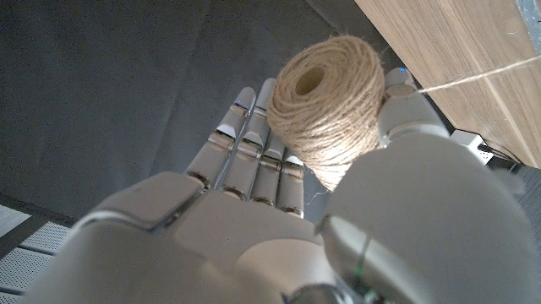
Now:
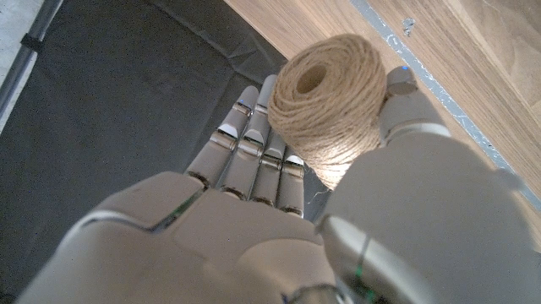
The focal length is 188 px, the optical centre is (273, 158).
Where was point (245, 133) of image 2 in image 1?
moved
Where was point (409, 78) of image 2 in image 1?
moved
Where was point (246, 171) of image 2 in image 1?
moved
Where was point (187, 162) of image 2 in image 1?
[185, 69]
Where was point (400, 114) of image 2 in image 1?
moved
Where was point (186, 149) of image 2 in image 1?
[182, 52]
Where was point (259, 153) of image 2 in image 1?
moved
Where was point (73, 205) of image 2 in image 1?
[70, 116]
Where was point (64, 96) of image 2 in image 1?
out of view
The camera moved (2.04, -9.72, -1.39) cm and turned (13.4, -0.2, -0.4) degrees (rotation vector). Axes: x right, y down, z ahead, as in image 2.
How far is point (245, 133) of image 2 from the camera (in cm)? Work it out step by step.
Same point in image 1: it moved, so can't triangulate
Estimated depth ≈ 12.1 cm
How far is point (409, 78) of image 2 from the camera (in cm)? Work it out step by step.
Same point in image 1: it moved, so can't triangulate
Estimated depth ≈ 9.0 cm
